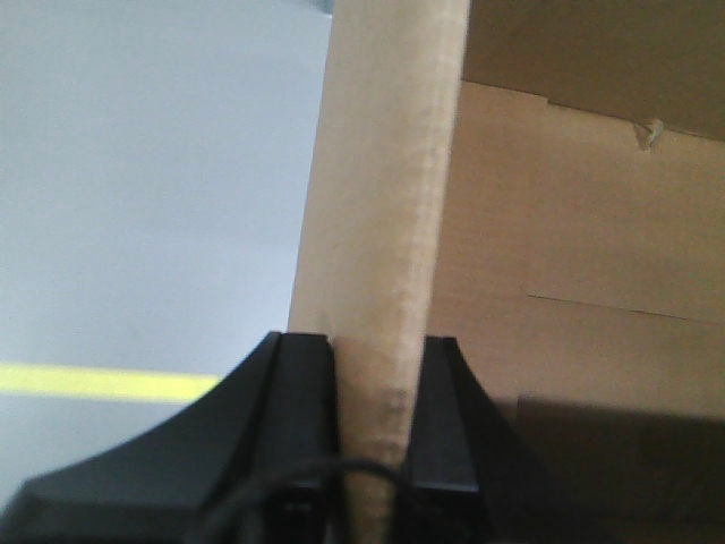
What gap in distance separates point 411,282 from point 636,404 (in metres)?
0.34

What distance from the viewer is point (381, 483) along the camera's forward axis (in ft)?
0.20

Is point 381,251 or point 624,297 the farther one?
point 624,297

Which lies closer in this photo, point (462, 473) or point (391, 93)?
point (462, 473)

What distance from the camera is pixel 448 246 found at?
34.2 cm

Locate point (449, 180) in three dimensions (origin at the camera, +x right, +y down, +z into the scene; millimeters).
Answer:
(61, -40, 343)

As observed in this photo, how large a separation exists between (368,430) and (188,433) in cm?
2.5

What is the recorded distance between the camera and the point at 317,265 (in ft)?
0.49

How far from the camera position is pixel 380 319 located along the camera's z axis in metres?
0.08

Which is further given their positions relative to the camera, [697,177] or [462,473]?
[697,177]

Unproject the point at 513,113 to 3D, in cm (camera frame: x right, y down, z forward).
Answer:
(10.4, -8.4, 35.7)

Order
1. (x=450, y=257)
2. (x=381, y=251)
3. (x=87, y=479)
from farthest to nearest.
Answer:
(x=450, y=257) > (x=381, y=251) > (x=87, y=479)

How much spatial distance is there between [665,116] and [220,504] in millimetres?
400

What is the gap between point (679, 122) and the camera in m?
0.38

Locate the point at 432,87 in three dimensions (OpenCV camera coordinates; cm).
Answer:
(1.3, -2.4, 8.5)

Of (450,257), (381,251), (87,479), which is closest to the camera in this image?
(87,479)

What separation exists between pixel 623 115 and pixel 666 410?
0.20m

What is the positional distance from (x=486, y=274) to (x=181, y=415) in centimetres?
28.7

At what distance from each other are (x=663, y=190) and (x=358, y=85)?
13.04 inches

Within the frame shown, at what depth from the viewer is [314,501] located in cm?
5.7

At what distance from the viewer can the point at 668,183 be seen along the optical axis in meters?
0.38

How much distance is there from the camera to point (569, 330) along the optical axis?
14.00 inches

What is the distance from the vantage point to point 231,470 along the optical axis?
6.9 cm
